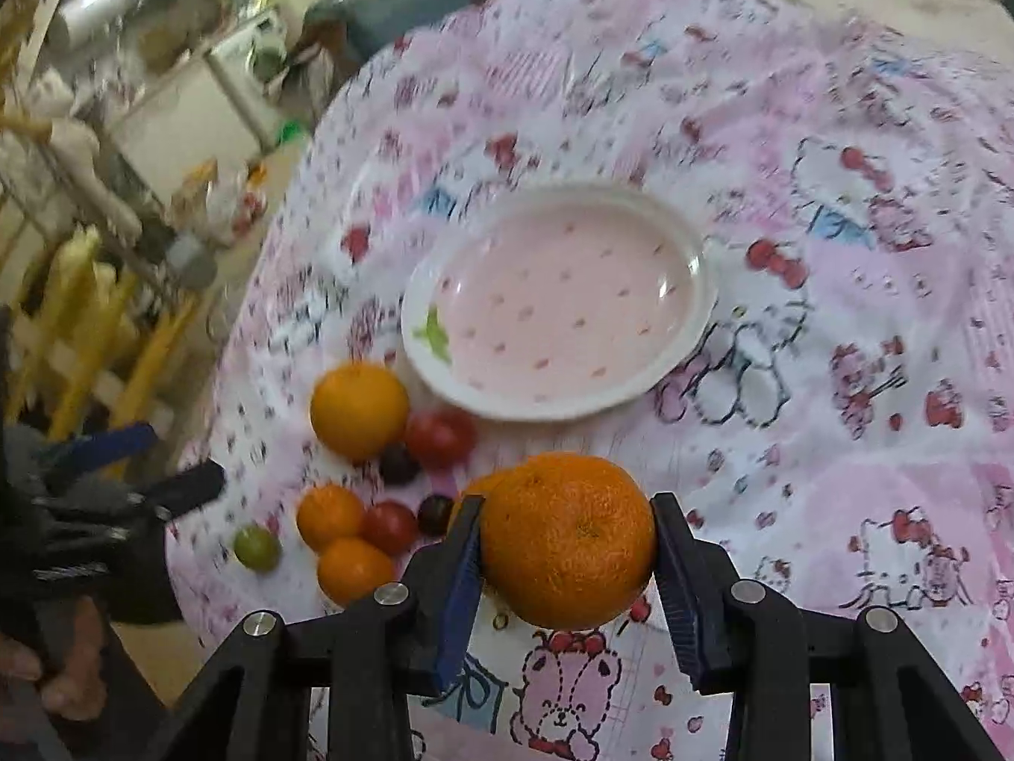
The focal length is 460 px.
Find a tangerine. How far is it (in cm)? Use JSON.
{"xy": [570, 540], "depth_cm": 9.2}
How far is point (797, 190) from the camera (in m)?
0.298
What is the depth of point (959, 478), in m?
0.180
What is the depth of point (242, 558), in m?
0.216
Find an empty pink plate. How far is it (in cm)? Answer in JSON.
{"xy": [559, 301], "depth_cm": 30.3}
